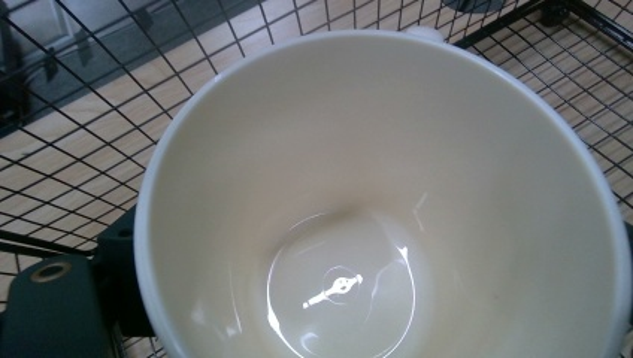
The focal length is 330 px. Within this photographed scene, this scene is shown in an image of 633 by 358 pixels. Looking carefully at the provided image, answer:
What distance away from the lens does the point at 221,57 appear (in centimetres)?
24.5
